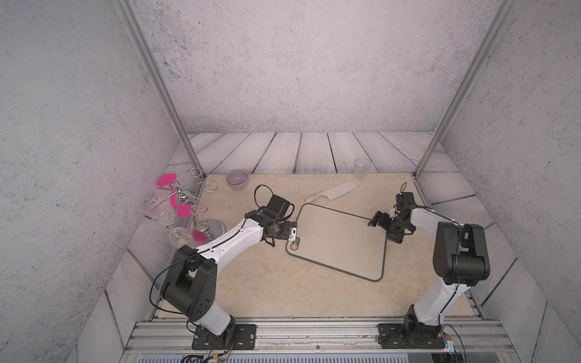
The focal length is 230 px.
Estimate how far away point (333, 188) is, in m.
1.172
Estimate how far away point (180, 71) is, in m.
0.874
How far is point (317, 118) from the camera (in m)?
1.029
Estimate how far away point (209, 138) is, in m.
1.101
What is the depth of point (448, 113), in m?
0.985
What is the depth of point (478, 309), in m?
0.844
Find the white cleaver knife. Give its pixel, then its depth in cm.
(331, 193), 115.1 cm
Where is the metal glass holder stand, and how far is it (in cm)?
(185, 191), 78.3 cm
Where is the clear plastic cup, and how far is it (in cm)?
(362, 164), 122.1 cm
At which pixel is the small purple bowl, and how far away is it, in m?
(237, 179), 1.179 m
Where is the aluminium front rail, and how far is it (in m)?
(274, 336), 0.757 m
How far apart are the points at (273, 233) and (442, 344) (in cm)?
64.6
